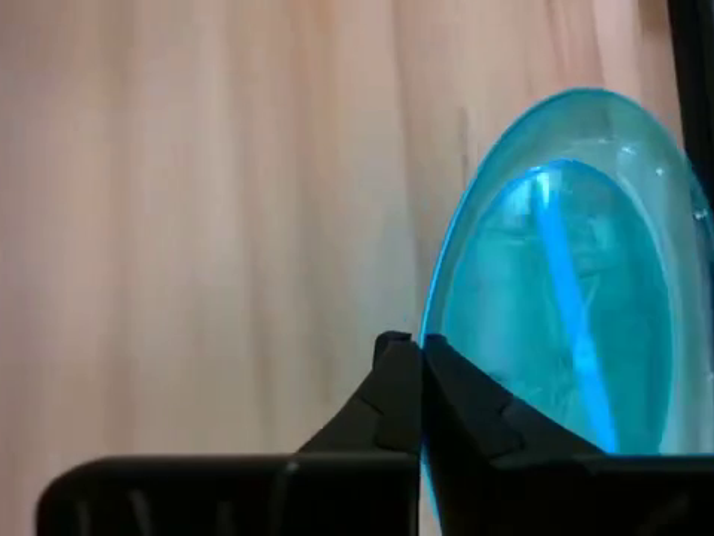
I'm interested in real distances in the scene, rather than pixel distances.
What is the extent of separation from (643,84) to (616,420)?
0.466ft

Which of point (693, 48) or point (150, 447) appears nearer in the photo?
point (150, 447)

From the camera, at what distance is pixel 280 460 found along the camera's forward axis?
0.118 feet

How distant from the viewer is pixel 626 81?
199 mm

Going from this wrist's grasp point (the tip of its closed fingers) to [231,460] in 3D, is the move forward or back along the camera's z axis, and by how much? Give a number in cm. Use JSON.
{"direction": "back", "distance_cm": 7.3}

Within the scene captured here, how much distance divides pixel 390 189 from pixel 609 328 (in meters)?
0.088

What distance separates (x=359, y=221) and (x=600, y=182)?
0.083 meters

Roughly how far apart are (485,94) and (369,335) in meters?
0.101

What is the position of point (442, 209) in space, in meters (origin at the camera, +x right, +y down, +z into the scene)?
(0.031, -0.021, 0.172)

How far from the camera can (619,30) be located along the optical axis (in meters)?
0.201

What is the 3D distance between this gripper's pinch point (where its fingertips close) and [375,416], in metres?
0.042

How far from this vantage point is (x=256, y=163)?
6.21 inches

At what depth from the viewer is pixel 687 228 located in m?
0.183

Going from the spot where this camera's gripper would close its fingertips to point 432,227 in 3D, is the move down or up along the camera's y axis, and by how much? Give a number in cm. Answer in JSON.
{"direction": "up", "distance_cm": 3.4}

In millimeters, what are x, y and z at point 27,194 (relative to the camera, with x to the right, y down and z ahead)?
(-94, -21, 141)

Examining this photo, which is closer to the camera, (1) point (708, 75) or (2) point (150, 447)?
(2) point (150, 447)

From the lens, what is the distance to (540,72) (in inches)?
7.43

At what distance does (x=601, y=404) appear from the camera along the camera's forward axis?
15.6 cm

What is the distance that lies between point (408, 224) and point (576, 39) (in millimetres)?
111

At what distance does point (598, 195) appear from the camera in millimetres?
159

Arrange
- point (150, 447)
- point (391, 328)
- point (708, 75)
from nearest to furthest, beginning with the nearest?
1. point (150, 447)
2. point (391, 328)
3. point (708, 75)

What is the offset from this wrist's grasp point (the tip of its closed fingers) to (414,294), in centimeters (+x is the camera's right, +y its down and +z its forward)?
(0.4, -1.0, 5.8)

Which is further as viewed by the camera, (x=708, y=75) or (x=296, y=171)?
(x=708, y=75)

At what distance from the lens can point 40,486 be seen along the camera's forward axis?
0.134 meters

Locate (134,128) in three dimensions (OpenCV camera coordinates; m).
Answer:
(-0.067, -0.042, 0.150)

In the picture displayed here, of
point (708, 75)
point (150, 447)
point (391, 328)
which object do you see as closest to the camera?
point (150, 447)

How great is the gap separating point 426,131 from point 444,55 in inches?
1.23
